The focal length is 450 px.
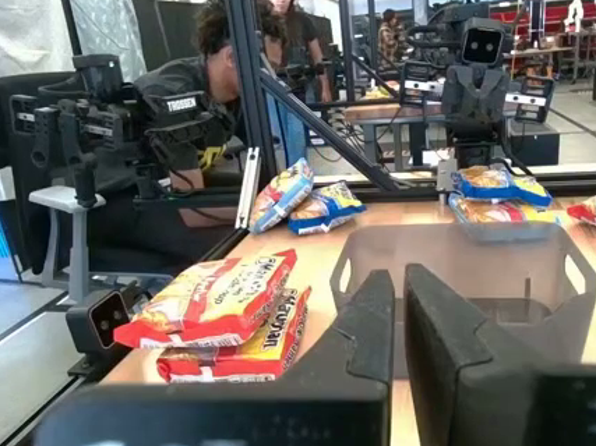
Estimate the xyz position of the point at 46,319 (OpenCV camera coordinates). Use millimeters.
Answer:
(-1161, 451, 2242)

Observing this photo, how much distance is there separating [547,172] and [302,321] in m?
0.550

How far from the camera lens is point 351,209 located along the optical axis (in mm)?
651

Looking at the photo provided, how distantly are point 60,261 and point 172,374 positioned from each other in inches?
51.78

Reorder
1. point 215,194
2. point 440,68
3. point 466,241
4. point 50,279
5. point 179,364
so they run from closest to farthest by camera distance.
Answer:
point 179,364 → point 466,241 → point 440,68 → point 215,194 → point 50,279

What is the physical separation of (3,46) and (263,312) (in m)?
2.896

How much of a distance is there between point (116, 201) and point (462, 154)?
41.87 inches

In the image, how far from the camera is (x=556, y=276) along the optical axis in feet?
1.283

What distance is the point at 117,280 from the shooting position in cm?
155.4

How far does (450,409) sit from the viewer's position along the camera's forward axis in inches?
2.53

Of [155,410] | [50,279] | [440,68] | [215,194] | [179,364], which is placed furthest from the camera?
[50,279]

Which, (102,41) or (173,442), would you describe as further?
(102,41)

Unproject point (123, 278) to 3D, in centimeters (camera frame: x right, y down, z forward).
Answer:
(-56.2, 17.9, 154.6)

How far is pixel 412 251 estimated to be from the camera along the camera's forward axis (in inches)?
17.53

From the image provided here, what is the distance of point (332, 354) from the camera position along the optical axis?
66mm

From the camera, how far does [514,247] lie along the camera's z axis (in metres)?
0.416

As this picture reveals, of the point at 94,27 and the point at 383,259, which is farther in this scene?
the point at 94,27

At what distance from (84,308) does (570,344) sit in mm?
403

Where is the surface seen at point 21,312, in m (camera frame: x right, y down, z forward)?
(-1.329, 0.435, 2.342)

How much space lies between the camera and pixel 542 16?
4.260 metres

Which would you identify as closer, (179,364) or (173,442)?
(173,442)

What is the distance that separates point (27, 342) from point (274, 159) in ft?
5.946

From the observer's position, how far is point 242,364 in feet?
1.176
